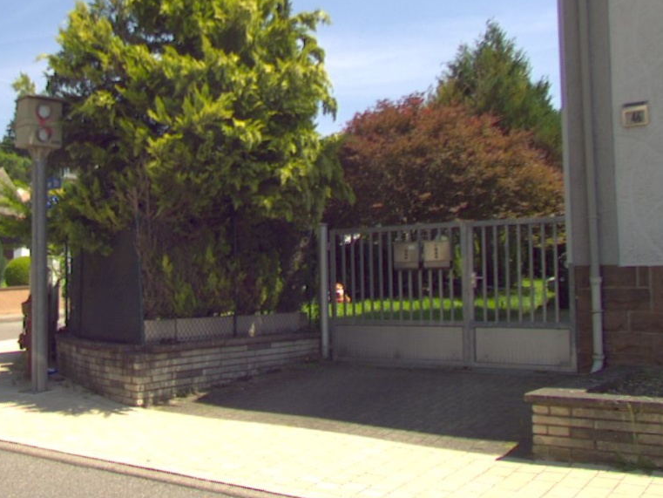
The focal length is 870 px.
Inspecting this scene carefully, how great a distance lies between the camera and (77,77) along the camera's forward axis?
359 inches

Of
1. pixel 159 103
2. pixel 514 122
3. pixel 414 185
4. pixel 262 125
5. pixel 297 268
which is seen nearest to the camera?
pixel 262 125

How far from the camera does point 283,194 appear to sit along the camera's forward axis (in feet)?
31.1

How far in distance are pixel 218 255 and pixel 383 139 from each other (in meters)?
10.6

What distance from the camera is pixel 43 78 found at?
9521mm

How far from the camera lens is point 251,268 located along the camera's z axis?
1029cm

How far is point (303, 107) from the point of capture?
32.2 feet

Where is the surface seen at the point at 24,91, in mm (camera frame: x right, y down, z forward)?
(-3528, -1800, 9637)

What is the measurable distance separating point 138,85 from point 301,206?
7.46 feet

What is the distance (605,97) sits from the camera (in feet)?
31.7

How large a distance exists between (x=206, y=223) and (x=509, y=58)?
1618 cm

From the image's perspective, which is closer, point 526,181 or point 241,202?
point 241,202

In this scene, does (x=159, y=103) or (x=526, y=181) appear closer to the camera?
(x=159, y=103)

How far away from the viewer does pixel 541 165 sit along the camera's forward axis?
21.3m

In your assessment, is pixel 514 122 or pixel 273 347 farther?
pixel 514 122

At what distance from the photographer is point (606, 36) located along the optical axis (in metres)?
9.77

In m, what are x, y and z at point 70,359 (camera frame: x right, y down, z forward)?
(-3.13, 1.31, 10.17)

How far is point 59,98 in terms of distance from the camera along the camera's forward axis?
9.60 metres

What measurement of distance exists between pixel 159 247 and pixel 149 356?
3.79ft

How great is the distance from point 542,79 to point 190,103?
57.2 feet

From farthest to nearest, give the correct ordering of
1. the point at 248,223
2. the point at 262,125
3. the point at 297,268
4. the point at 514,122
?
the point at 514,122, the point at 297,268, the point at 248,223, the point at 262,125

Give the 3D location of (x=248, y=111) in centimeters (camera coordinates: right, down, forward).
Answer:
(-84, -135, 883)

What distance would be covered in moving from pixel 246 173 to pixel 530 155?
11855mm
